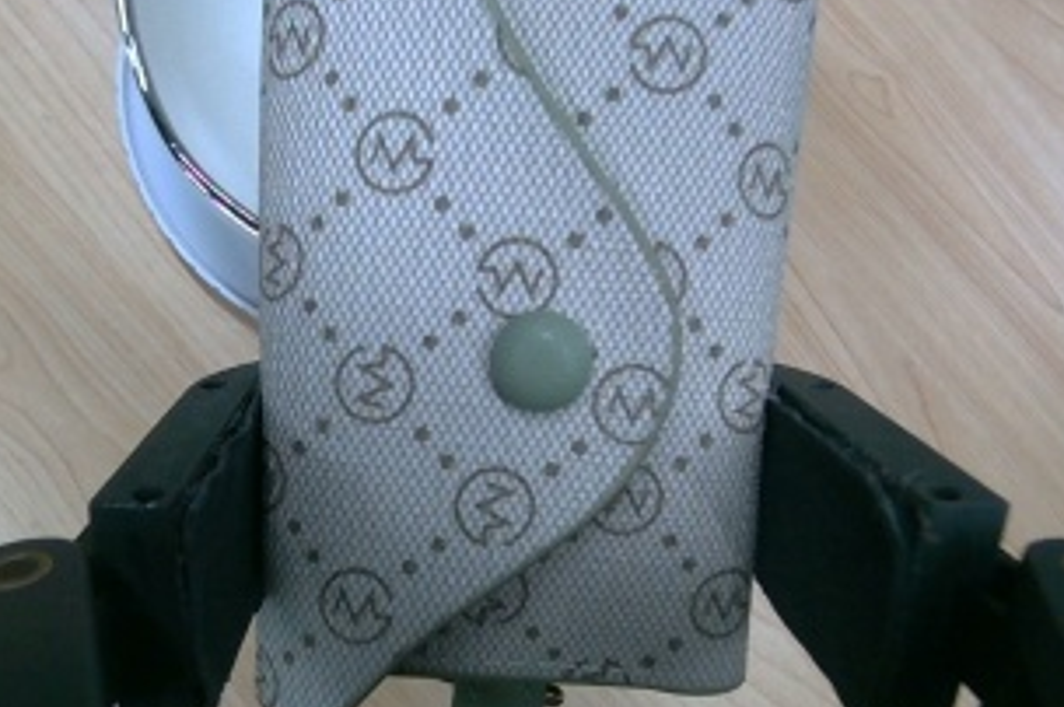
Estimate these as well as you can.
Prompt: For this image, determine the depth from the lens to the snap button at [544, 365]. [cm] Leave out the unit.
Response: 7.7

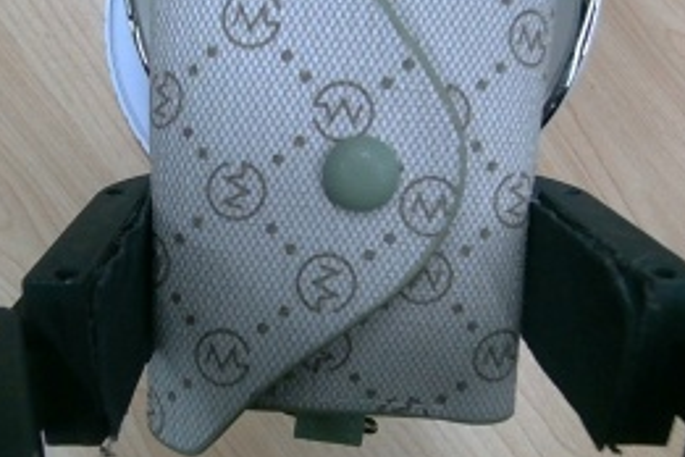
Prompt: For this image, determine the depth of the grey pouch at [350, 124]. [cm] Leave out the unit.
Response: 7.8

